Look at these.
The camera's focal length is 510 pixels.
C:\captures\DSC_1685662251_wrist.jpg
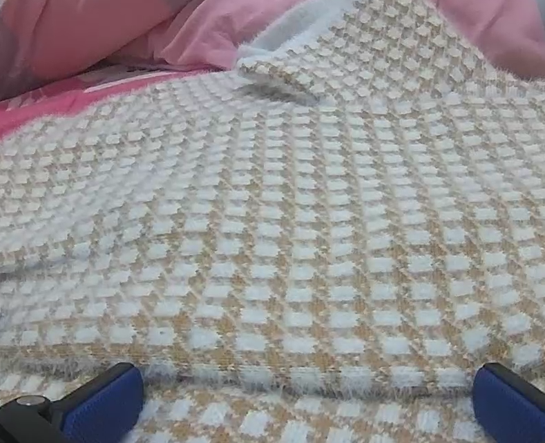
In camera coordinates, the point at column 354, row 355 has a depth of 13.7cm.
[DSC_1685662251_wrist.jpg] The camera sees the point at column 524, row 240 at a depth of 16.3cm.
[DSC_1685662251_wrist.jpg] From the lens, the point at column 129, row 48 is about 50.6cm away.
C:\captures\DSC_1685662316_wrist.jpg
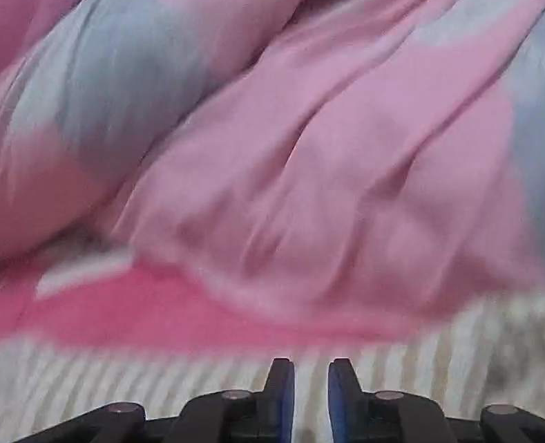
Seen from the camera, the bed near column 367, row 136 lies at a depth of 27.9cm.
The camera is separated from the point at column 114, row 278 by 40.0cm.
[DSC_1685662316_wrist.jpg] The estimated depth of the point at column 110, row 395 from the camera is 22.5cm.
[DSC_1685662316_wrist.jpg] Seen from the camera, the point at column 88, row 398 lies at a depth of 22.8cm.
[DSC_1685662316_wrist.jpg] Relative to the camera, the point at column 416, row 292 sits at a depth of 25.1cm.
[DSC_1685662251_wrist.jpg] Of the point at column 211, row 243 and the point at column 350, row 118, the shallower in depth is the point at column 211, row 243.
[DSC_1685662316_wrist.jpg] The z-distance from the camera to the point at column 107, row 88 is 37.7cm.
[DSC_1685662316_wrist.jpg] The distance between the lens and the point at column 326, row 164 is 29.0cm.
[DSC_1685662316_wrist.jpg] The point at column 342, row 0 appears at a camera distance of 38.8cm.
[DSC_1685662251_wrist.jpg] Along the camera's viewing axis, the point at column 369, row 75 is 28.9cm out.
